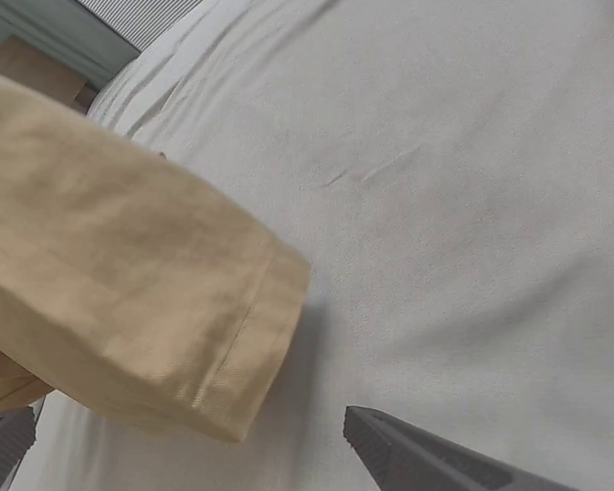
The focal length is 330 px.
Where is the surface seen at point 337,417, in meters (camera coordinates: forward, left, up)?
(0.167, -0.020, -0.087)

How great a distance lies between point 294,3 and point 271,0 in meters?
0.099

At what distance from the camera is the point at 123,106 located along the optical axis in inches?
29.12

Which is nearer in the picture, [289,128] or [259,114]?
[289,128]

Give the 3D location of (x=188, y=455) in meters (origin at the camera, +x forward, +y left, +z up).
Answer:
(0.194, 0.070, -0.143)

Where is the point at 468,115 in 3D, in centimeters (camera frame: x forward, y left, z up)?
(21.1, -10.7, 8.0)

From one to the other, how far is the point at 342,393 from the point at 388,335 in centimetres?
3.8

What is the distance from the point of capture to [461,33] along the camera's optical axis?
0.245 meters

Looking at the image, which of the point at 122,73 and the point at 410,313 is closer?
the point at 410,313

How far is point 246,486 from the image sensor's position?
0.548 ft

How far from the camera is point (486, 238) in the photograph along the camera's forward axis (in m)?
0.173

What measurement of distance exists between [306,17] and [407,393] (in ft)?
1.414

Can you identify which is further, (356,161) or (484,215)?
(356,161)

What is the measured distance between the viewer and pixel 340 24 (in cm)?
34.4

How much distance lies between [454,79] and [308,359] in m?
0.212

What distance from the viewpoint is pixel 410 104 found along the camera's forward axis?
242 millimetres

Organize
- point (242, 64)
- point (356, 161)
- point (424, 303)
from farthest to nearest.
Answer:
point (242, 64), point (356, 161), point (424, 303)

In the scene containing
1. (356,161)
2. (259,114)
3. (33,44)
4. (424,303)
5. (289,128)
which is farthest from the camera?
(33,44)

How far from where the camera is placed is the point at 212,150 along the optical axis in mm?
366

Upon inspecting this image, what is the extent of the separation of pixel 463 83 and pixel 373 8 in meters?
0.175

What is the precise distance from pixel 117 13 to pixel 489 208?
148.0cm

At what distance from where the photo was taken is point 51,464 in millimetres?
248

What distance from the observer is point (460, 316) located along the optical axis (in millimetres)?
163
